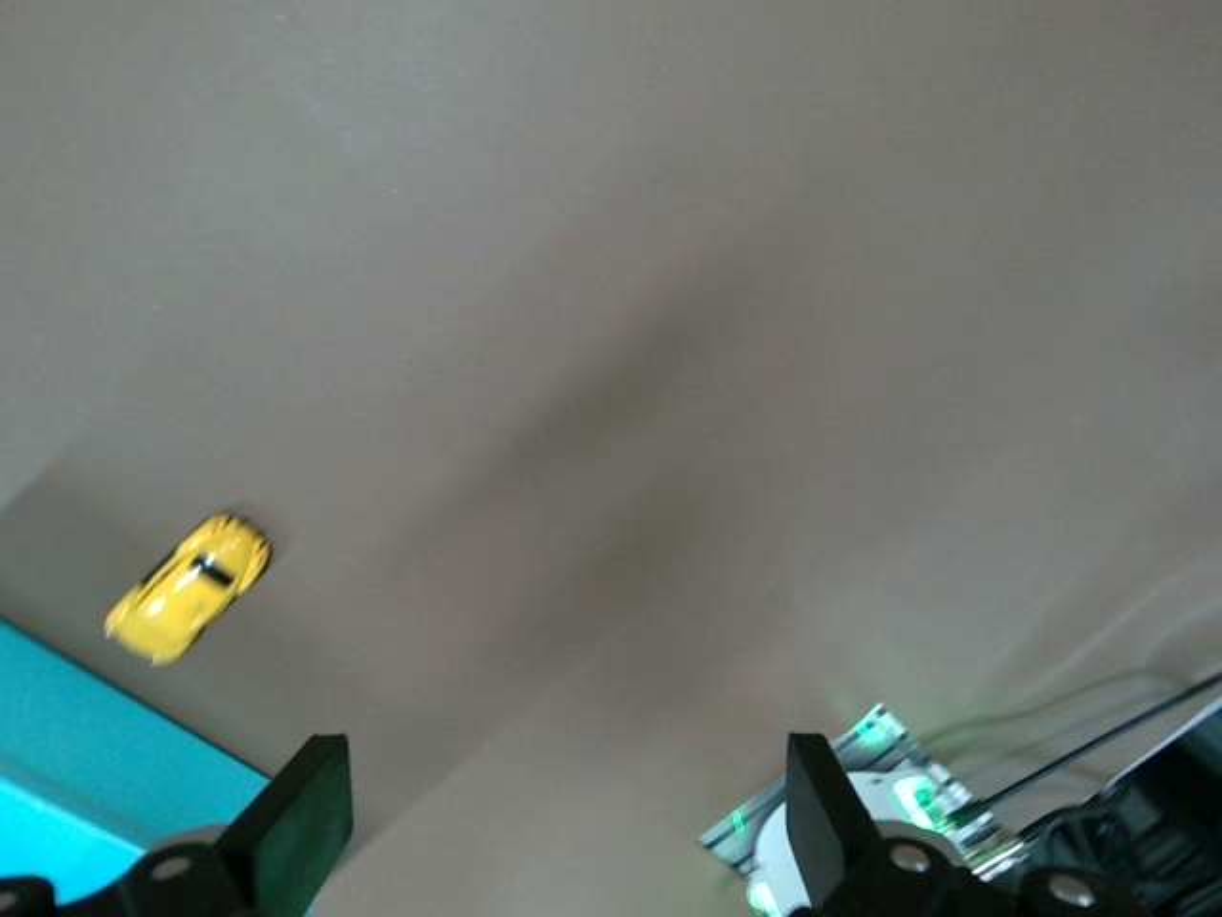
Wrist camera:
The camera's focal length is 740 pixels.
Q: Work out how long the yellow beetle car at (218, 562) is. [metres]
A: 0.104 m
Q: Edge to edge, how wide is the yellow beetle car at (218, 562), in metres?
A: 0.047 m
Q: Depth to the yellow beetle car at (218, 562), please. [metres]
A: 0.445 m
